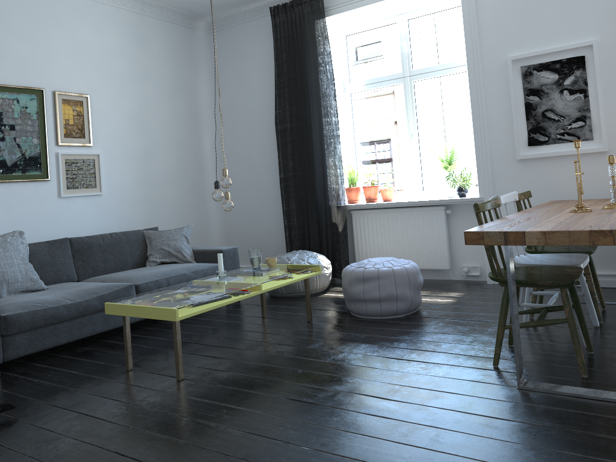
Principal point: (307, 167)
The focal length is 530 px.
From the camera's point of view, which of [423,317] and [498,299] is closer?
[423,317]

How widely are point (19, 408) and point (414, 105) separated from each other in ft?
14.2

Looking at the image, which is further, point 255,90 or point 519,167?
point 255,90

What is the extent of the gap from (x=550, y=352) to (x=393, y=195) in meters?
2.80

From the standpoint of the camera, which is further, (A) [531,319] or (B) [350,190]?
(B) [350,190]

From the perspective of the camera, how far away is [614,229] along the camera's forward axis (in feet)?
6.79

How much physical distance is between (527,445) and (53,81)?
4598 millimetres

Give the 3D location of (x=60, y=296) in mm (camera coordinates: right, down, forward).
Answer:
(-1675, 873, 3584)

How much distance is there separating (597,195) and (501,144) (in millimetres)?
856

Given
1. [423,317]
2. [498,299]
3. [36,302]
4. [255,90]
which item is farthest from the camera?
[255,90]

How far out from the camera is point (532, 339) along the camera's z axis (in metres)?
3.05

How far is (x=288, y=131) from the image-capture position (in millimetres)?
5717

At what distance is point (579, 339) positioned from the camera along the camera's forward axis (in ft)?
8.11

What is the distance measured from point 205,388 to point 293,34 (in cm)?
396

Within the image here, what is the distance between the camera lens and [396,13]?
18.5 ft

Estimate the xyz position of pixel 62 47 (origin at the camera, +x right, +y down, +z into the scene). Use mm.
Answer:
(-2272, -1115, 4897)

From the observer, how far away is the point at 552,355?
276 centimetres

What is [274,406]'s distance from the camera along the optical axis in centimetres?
238

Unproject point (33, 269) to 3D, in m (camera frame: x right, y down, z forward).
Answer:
(-2.02, 0.75, 3.90)

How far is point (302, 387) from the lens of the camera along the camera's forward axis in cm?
258

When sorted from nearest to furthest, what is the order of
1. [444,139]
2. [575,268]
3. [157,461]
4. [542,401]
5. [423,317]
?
[157,461], [542,401], [575,268], [423,317], [444,139]

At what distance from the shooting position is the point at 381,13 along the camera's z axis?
5.60 m

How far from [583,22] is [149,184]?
14.2 feet
